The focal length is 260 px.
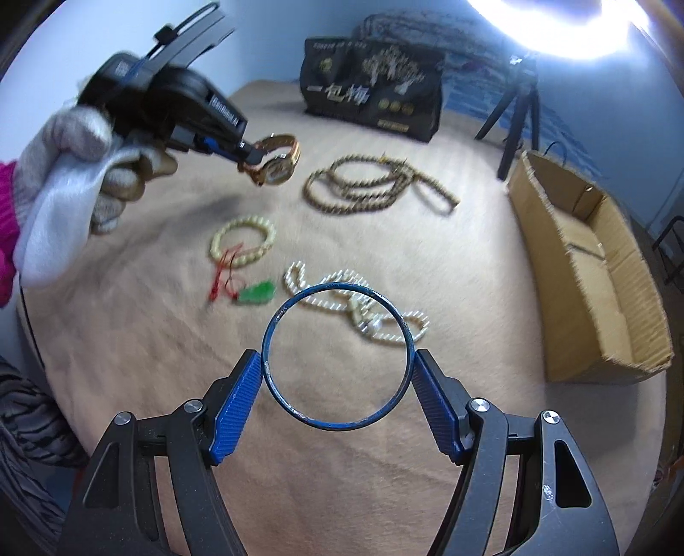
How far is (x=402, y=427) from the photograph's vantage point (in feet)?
0.46

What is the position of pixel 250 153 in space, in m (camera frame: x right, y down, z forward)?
(-0.078, -0.118, 0.208)

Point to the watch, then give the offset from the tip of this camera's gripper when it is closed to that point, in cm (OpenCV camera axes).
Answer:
(278, 165), offset (-5.3, -14.1, 8.2)

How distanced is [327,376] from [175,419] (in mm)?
110

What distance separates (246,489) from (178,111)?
0.23 meters

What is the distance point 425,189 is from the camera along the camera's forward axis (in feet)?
0.86

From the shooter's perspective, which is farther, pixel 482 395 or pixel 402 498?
pixel 482 395

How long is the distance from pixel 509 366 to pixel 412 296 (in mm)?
93

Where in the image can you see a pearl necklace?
(364, 312)

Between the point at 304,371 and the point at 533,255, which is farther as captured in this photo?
the point at 533,255

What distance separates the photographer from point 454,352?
0.17 m

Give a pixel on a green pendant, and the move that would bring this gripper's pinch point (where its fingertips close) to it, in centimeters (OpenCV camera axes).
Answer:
(257, 295), offset (-6.2, -2.8, 6.3)

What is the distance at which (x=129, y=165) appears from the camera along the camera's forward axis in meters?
0.11

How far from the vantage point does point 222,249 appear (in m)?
0.22

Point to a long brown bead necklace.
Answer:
[368, 188]

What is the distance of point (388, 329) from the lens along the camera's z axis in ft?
0.58

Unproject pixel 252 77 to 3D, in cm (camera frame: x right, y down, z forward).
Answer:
(-22.2, -54.3, 50.7)

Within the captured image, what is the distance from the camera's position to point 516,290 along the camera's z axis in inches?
7.51

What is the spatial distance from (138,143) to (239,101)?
0.48m

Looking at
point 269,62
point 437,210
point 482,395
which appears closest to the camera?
point 482,395

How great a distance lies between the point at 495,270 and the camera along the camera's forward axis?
0.20 m

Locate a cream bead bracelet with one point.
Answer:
(244, 240)

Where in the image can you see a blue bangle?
(338, 424)
